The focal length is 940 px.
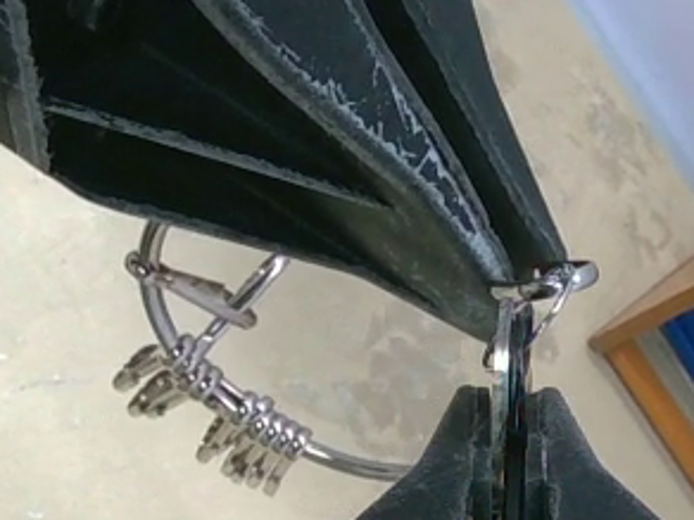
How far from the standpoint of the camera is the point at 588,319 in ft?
1.877

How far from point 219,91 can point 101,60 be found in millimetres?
16

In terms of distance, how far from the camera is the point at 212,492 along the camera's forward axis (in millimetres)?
461

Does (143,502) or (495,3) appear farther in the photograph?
(495,3)

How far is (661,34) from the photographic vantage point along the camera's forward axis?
64.9cm

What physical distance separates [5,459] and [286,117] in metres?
0.351

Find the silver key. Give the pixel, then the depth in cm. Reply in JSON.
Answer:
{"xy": [512, 459], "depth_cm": 10.7}

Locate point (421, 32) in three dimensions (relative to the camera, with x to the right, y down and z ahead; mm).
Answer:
(10, -30, 125)

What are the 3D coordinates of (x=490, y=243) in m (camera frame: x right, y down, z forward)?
(0.022, -0.003, 0.141)

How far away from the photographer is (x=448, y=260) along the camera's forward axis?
0.143 m

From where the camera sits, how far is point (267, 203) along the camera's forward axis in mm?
157

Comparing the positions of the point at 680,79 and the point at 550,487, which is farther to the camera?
the point at 680,79

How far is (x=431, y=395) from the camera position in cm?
51.7

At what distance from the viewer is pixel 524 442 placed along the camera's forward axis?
0.368 feet

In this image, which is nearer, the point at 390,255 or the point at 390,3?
the point at 390,3

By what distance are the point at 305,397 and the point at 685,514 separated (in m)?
0.247

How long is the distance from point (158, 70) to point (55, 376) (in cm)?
34.8

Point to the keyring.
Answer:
(360, 466)

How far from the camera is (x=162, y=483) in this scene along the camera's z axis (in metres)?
0.455
